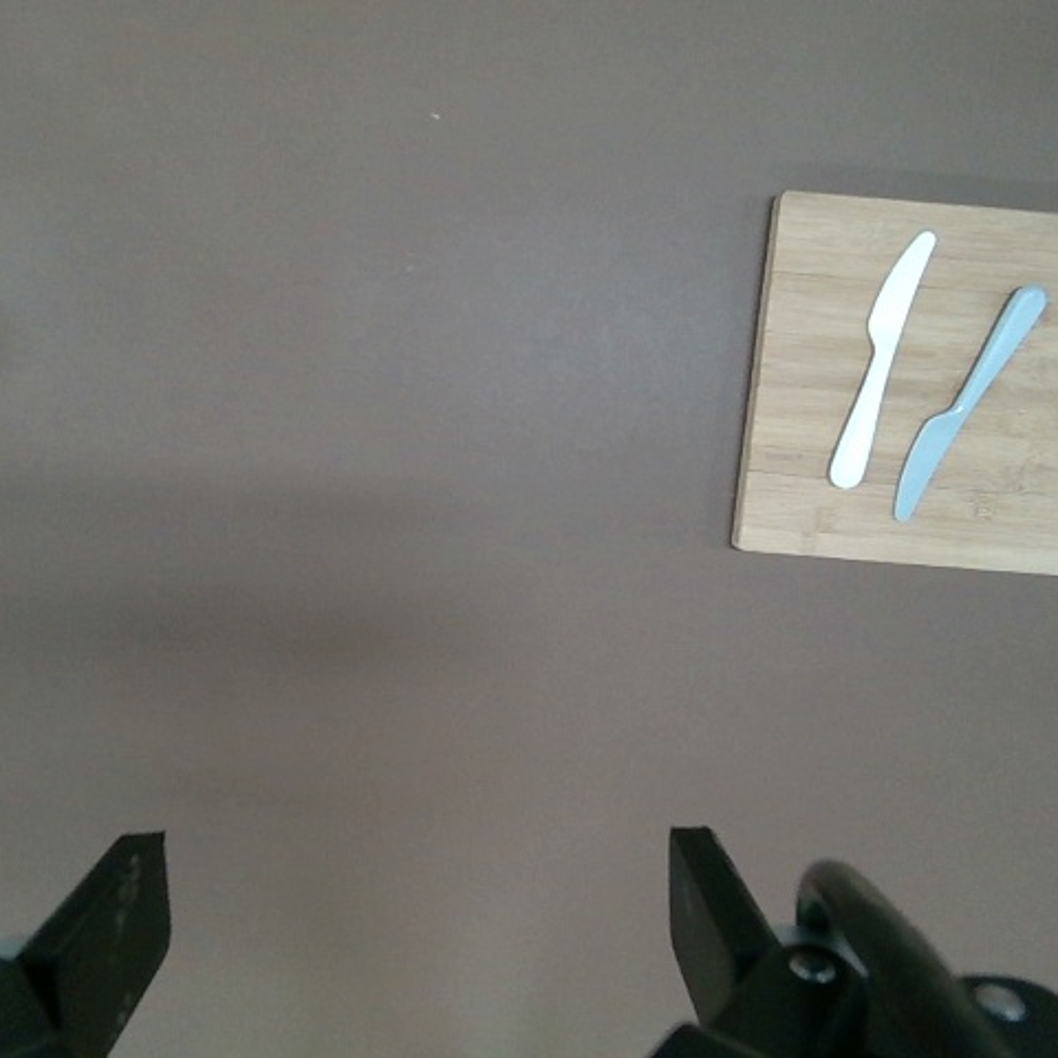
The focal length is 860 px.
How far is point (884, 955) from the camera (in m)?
0.099
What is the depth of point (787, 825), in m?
0.632
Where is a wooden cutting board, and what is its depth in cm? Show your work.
Pixel: (1015, 501)
Edge pixels: (953, 565), (983, 207)
Span in pixels = sqrt((983 - 953)**2 + (565 - 207)**2) = 359 px
True span ~ 23.9 cm
Distance = focal length * true span / span in pixels = 860 * 23.9 / 359 = 57.3 cm
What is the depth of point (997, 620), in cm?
60.9
